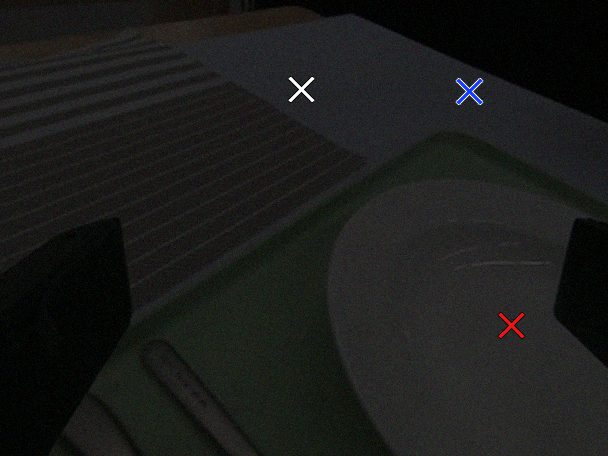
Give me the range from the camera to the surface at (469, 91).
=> 19.2 in
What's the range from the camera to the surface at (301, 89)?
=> 16.0 in
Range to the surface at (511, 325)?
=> 9.2 in
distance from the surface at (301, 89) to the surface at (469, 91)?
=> 8.1 in
